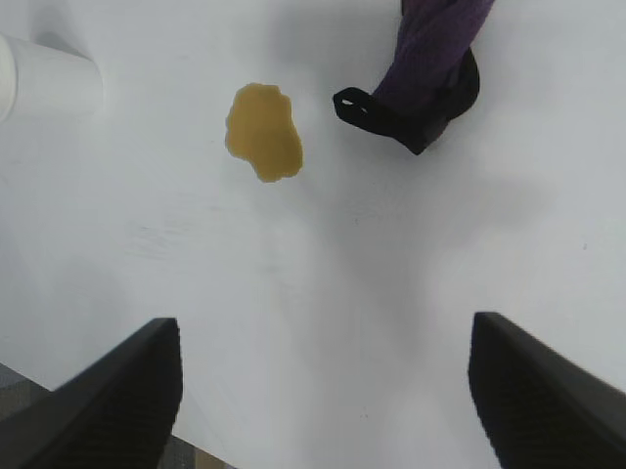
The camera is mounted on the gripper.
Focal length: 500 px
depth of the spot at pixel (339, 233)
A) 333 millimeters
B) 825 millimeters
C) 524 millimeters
A) 333 millimeters

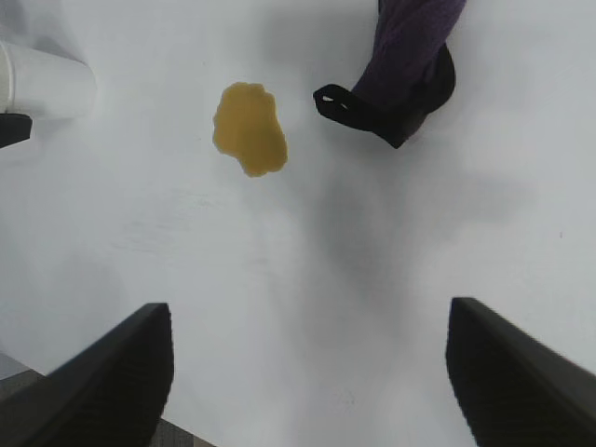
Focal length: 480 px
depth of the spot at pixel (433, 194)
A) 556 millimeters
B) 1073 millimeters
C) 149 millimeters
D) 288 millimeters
D) 288 millimeters

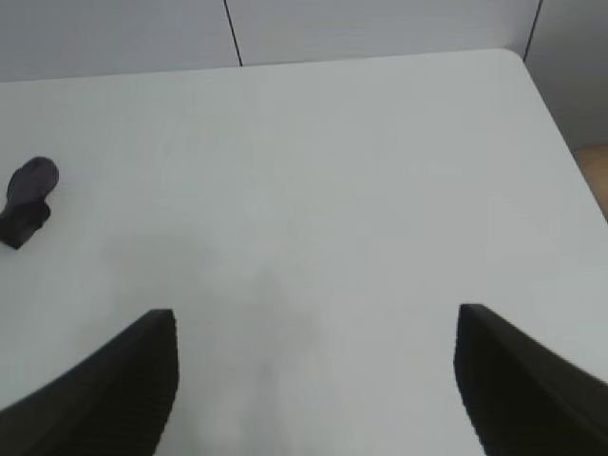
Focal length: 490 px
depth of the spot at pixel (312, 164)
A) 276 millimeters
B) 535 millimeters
B) 535 millimeters

